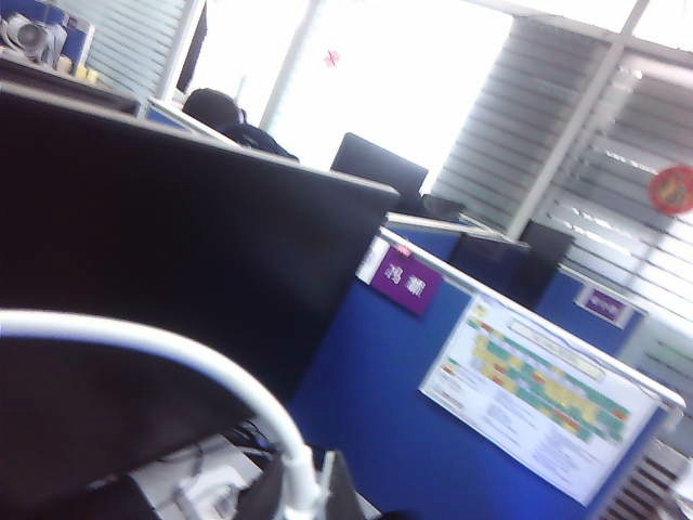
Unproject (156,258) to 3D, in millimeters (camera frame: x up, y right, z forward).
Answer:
(2, -153, 379)

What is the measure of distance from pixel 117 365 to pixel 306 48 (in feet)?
8.17

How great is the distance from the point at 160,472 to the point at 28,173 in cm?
55.9

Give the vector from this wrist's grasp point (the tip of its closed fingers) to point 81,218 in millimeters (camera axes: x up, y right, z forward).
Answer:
(65, -165, 219)

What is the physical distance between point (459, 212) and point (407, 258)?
1.09 m

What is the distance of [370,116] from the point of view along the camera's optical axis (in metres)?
2.38

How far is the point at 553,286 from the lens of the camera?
1.85m

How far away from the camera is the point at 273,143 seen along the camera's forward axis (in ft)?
7.83

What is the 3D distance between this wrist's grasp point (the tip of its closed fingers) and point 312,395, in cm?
90.0

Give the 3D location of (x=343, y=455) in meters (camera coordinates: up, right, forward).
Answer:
(-0.365, -0.023, 0.926)

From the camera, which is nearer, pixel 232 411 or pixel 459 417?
pixel 232 411

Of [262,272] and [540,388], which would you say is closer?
[262,272]

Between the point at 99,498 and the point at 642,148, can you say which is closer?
the point at 99,498

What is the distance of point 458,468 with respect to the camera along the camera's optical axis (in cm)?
82.0

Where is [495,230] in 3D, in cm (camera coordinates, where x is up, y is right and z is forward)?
(13.0, 58.2, 205.1)

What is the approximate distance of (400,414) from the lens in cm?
87.1

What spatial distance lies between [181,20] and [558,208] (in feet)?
7.78

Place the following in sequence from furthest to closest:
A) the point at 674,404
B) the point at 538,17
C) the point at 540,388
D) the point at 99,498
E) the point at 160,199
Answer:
the point at 538,17 → the point at 540,388 → the point at 674,404 → the point at 99,498 → the point at 160,199

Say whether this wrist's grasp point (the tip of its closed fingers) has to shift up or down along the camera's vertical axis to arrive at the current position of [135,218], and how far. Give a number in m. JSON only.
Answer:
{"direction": "up", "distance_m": 0.068}

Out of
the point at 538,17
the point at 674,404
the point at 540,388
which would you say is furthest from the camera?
the point at 538,17

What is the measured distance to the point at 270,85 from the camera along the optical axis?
267.1 cm

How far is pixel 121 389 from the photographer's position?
1.413ft

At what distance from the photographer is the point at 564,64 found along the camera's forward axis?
193.7cm

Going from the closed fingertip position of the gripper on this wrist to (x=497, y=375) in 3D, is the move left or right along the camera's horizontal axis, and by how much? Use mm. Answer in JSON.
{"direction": "right", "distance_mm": 236}

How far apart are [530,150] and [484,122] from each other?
232 mm

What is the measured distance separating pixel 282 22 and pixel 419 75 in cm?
97.6

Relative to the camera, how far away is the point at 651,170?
1.77 metres
